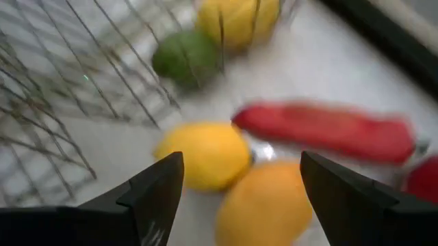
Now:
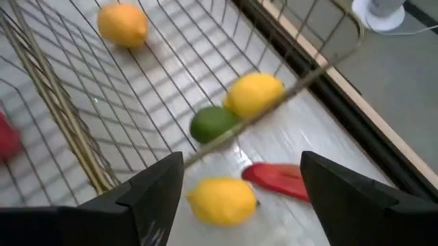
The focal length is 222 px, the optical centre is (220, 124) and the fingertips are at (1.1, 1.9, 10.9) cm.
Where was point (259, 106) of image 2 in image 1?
[245, 28]
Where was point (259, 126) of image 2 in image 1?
[253, 57]
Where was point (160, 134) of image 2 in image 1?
[126, 84]
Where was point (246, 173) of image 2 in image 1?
[238, 118]
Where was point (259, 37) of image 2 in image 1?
out of view
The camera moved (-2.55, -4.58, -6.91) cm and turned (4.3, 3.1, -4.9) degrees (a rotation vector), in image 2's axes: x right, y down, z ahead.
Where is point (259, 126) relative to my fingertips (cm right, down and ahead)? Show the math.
In image 1: (253, 57)
Lens distortion: small
Without the rotation = (253, 57) rotated by (-4.3, -3.1, 4.9) degrees = (245, 78)
Disparity in y = 78 - 126 = -48 px
Pixels from centre = 78 - 124 = -46 px
Depth = (focal length * move down - pixels from centre * move ahead) / disparity = (222 * (-4.58) - (-46) * (-6.91)) / (-48) = (-1016.76 - 317.86) / (-48) = -1334.62 / (-48) = 27.8 cm
Right of the camera = (x - centre x) * depth / focal length = (259 - 220) * 27.8 / 222 = 4.9 cm
Down from the camera = (y - centre y) * depth / focal length = (126 - 124) * 27.8 / 222 = 0.3 cm
From the fingertips = (right, down, depth) - fingertips = (4.9, 0.3, 27.8) - (1.1, 1.9, 10.9) = (3.8, -1.6, 16.9) cm
If I closed now, would that point be between the fingertips? no
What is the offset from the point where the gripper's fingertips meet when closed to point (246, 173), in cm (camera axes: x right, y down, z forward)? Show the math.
In image 1: (238, 118)
Lens distortion: small
Without the rotation = (238, 118) rotated by (-4.3, -3.1, 4.9) degrees = (226, 136)
Disparity in y = 136 - 173 = -37 px
Pixels from centre = 136 - 124 = 12 px
Depth = (focal length * move down - pixels from centre * move ahead) / disparity = (222 * (-4.58) - 12 * (-6.91)) / (-37) = (-1016.76 - (-82.92)) / (-37) = -933.84 / (-37) = 25.2 cm
Right of the camera = (x - centre x) * depth / focal length = (246 - 220) * 25.2 / 222 = 3.0 cm
Down from the camera = (y - centre y) * depth / focal length = (173 - 124) * 25.2 / 222 = 5.6 cm
From the fingertips = (right, down, depth) - fingertips = (3.0, 5.6, 25.2) - (1.1, 1.9, 10.9) = (1.9, 3.7, 14.3) cm
If I closed now, would that point be between the fingertips? no
